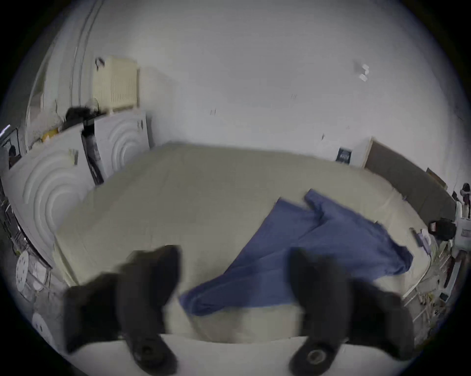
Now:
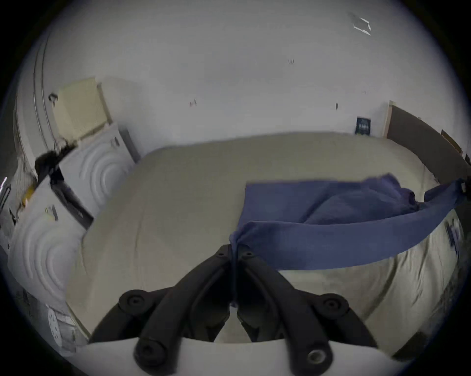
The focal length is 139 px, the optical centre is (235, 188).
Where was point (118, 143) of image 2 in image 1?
[142, 126]
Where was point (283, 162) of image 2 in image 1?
[270, 164]
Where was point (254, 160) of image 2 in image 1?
[250, 160]
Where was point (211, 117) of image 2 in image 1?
[223, 127]
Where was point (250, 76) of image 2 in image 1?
[260, 103]
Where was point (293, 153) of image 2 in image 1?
[278, 161]
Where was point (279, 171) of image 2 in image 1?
[266, 168]
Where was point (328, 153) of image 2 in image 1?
[304, 166]
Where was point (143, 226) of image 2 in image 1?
[167, 180]
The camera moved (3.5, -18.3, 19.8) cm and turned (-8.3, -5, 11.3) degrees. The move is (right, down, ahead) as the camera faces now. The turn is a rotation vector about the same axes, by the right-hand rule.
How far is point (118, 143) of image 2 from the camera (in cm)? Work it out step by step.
In image 1: (142, 126)
Lens distortion: too large to triangulate
Depth ≈ 74.1 cm
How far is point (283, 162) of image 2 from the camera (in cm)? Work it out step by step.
In image 1: (270, 164)
Lens distortion: small
Corrected for the turn = (270, 164) rotated by (8.3, 5, -11.3) degrees = (277, 134)
Disparity in y = 134 − 162 = -28 px
Pixels from centre = 134 − 188 = -54 px
Depth = (focal length × move down − pixels from centre × move ahead) / disparity = (139 × (-18.3) − (-54) × 19.8) / (-28) = (-2543.7 − (-1069.2)) / (-28) = -1474.5 / (-28) = 52.7 cm
